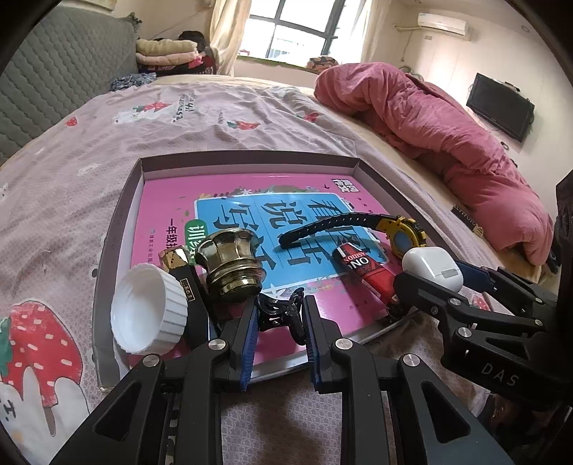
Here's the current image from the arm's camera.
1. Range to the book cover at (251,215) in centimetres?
About 20.3 cm from the camera.
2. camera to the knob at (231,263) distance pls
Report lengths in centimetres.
About 11.8 cm from the camera.
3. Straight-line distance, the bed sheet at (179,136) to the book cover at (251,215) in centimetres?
Around 23.3 cm, point to point.
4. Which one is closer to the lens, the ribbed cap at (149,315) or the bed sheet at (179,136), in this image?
The ribbed cap, I think.
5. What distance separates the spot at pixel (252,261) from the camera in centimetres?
Approximately 12.3 cm.
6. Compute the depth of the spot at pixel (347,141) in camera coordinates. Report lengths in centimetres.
The camera is 46.1 cm from the spot at pixel (347,141).
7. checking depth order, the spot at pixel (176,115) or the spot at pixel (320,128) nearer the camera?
Going with the spot at pixel (176,115).
